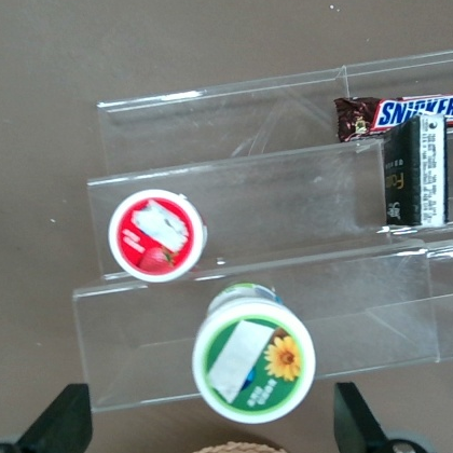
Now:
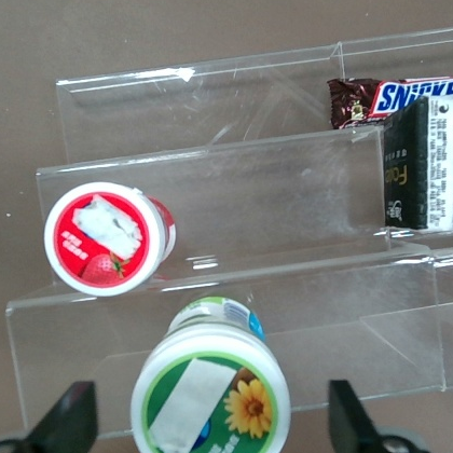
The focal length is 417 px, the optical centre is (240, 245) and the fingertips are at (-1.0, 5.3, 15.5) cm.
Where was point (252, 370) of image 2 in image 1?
[286, 329]
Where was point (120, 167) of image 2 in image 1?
[159, 177]
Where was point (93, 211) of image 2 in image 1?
[148, 213]
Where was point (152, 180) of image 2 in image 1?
[186, 188]
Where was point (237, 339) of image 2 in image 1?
[274, 306]
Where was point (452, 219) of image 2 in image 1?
[442, 217]
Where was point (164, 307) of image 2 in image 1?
[203, 293]
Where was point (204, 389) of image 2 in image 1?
[249, 344]
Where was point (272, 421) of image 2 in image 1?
[300, 368]
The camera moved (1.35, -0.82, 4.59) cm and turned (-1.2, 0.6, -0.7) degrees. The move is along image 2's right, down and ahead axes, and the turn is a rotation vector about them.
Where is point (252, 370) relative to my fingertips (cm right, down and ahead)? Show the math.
Match in image 1: (286, 329)
Lens distortion: small
With the camera's turn undone = (286, 329) rotated by (1.2, -0.6, 0.7) degrees = (280, 320)
Shift in y = 320 - 370 = -50 px
Pixels from centre = 320 - 245 = 75 px
Depth = (focal length × move down - pixels from centre × move ahead) / shift = (417 × (-0.82) - 75 × 4.59) / (-50) = (-341.94 - 344.25) / (-50) = -686.19 / (-50) = 13.7 cm
Right of the camera = (x - centre x) × depth / focal length = (252 - 240) × 13.7 / 417 = 0.4 cm
Down from the camera = (y - centre y) × depth / focal length = (370 - 245) × 13.7 / 417 = 4.1 cm
Offset = (right, down, depth) - fingertips = (0.4, 4.1, 13.7) - (-1.0, 5.3, 15.5) = (1.4, -1.2, -1.8) cm
Between the fingers? maybe
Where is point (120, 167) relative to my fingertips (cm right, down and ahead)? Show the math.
Match in image 1: (159, 177)
Lens distortion: small
With the camera's turn undone = (159, 177) rotated by (1.2, -0.6, 0.7) degrees = (155, 167)
Shift in x = 155 - 120 = 35 px
Pixels from centre = 155 - 240 = -85 px
Depth = (focal length × move right - pixels from centre × move ahead) / shift = (417 × 1.35 - (-85) × 4.59) / 35 = (562.95 - (-390.15)) / 35 = 953.1 / 35 = 27.2 cm
Right of the camera = (x - centre x) × depth / focal length = (120 - 240) × 27.2 / 417 = -7.8 cm
Down from the camera = (y - centre y) × depth / focal length = (167 - 245) × 27.2 / 417 = -5.1 cm
Offset = (right, down, depth) - fingertips = (-7.8, -5.1, 27.2) - (-1.0, 5.3, 15.5) = (-6.8, -10.4, 11.7) cm
Between the fingers? no
